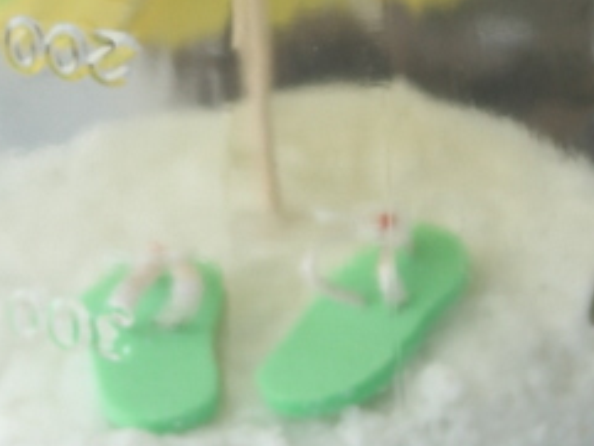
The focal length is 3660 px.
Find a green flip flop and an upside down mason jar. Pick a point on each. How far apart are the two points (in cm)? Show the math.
Green flip flop: pixel (366, 324), depth: about 33.7 cm
Upside down mason jar: pixel (250, 20), depth: about 34.0 cm
Offset across the image: about 3.0 cm
Depth offset = 34.0 - 33.7 = 0.3 cm
Total distance = sqrt(offset across the image^2 + depth offset^2) = sqrt(3.0^2 + 0.3^2) = 3.0 cm
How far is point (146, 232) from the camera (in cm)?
34.6
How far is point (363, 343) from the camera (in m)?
0.336
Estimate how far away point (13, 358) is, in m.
0.344
